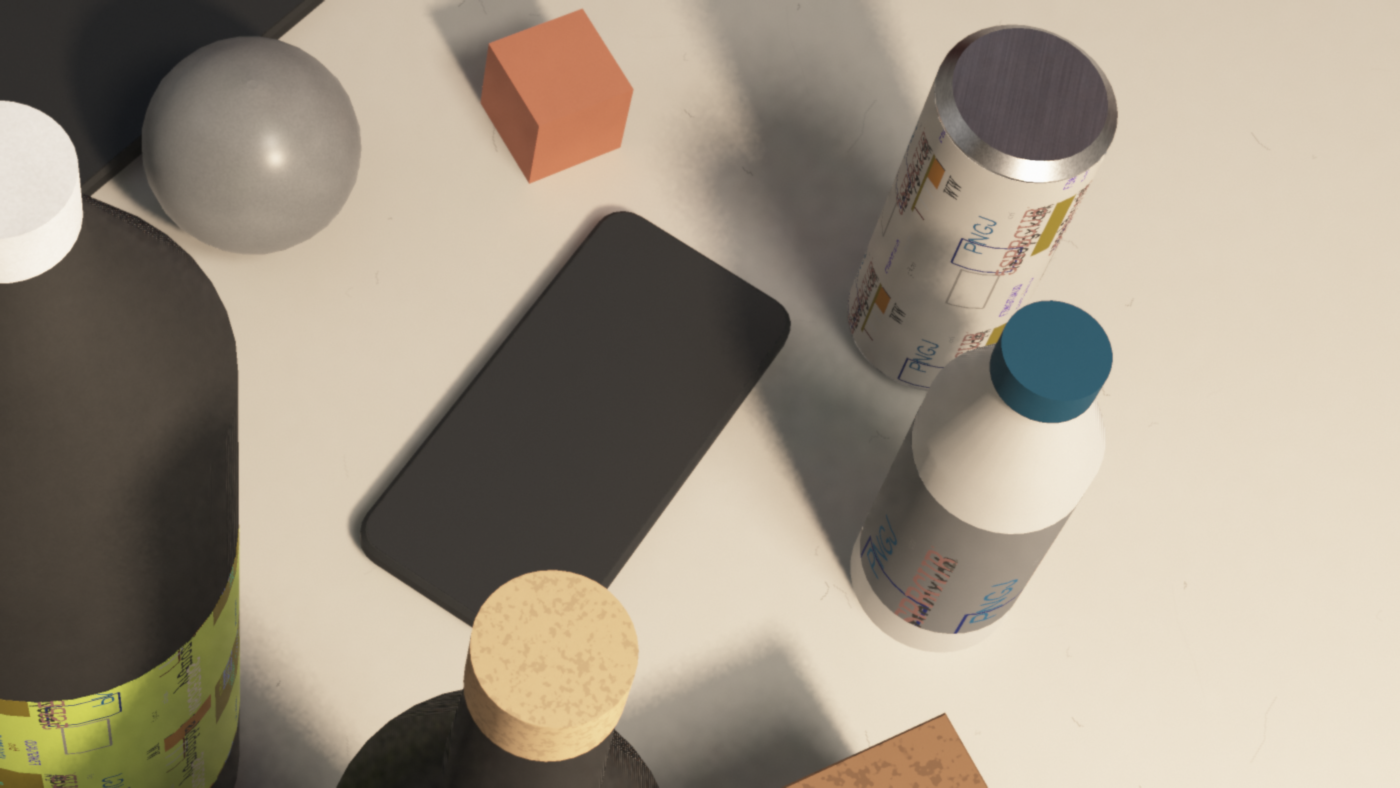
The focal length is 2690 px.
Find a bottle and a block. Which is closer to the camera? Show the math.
Bottle: pixel (985, 480), depth ≈ 72.6 cm
Block: pixel (555, 95), depth ≈ 85.2 cm
Compare the depths: 72.6 < 85.2
Answer: bottle
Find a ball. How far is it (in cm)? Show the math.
Position in the image: (251, 145)
Opposite edges: (142, 146), (360, 146)
Apparent size = 360 − 142 = 218 px
Actual size ≈ 6.5 cm
Depth = focal length × actual size ÷ apparent size = 2690 × 6.5 ÷ 218 = 80.2 cm
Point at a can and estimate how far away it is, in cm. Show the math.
Position in the image: (980, 198)
Opposite edges: (899, 169), (1056, 248)
Apparent size = √((1056 − 899)² + (248 − 169)²) = 176 px
Actual size ≈ 5.1 cm
Depth = focal length × actual size ÷ apparent size = 2690 × 5.1 ÷ 176 = 77.9 cm
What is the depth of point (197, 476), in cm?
55.6
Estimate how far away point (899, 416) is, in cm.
85.6
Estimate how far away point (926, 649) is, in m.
0.818
